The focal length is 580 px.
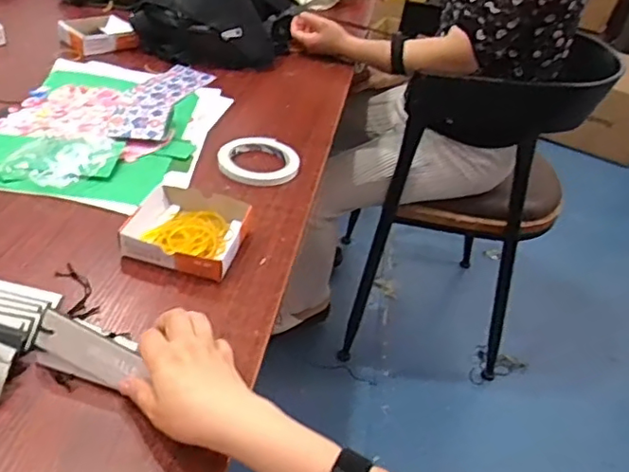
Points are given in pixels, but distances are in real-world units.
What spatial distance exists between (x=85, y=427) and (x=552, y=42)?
1.024m

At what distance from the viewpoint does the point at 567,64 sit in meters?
1.179

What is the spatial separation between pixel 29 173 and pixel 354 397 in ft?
3.336

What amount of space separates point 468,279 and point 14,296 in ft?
5.284

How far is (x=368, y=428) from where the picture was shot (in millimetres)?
1439

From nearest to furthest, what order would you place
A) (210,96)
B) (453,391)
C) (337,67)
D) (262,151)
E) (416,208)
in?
(262,151), (210,96), (337,67), (416,208), (453,391)

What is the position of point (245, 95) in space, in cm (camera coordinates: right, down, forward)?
(-11.4, -23.2, 96.0)

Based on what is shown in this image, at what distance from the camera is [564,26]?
3.511 feet

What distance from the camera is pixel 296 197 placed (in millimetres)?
718

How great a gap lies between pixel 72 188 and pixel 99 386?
0.294 m

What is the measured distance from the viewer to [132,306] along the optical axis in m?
0.535

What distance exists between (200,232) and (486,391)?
3.837 feet

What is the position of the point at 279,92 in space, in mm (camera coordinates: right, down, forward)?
(-59, -245, 995)

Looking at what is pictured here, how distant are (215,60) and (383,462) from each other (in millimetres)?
994

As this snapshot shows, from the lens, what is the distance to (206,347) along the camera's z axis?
0.433 meters

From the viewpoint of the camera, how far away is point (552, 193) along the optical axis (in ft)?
4.588

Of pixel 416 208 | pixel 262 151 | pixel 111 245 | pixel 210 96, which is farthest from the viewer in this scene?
pixel 416 208

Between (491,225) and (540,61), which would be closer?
(540,61)

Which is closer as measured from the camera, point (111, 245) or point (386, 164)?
point (111, 245)

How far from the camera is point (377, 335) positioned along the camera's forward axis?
164.2 cm

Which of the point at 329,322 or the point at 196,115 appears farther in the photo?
the point at 329,322

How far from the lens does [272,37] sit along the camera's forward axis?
42.56 inches

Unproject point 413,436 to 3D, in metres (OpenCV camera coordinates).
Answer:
(0.241, 0.491, 1.451)
